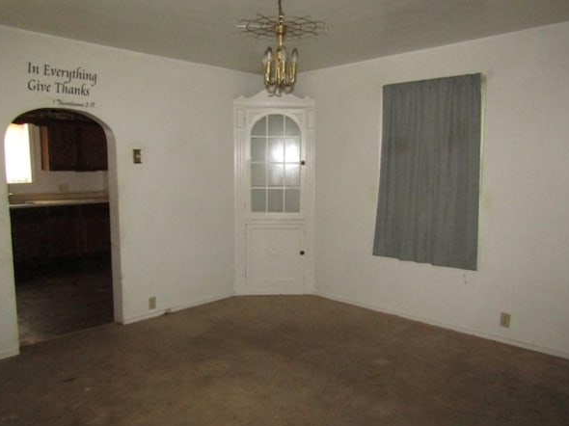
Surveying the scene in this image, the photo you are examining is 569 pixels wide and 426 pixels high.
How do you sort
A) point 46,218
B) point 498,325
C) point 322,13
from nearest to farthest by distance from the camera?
point 322,13
point 498,325
point 46,218

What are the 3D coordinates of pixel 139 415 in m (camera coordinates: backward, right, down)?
(-2.69, -0.90, 1.26)

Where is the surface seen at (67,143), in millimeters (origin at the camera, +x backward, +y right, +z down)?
(-6973, -3459, -1118)

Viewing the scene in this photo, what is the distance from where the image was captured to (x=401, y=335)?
3.94 m

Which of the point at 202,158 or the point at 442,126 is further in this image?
the point at 202,158

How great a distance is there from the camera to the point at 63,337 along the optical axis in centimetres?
391

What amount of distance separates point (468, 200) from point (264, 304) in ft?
7.84

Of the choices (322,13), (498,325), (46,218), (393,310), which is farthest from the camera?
(46,218)

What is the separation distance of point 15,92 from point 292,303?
10.8 feet

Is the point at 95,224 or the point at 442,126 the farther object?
the point at 95,224

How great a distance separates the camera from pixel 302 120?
5033 millimetres

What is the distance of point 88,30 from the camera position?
3.50 m

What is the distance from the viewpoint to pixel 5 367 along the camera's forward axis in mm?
3323

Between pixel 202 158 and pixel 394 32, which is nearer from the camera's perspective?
pixel 394 32

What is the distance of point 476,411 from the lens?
8.96ft

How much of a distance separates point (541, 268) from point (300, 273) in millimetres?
2557

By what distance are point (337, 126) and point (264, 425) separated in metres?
3.26

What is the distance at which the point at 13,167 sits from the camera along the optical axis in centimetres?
686

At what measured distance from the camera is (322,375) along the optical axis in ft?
10.5

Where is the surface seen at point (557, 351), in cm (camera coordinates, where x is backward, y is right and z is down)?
(-348, 221, 112)

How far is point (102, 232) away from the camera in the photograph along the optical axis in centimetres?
715

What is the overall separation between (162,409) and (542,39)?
3906mm

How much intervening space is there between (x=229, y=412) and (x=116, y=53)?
10.7 feet
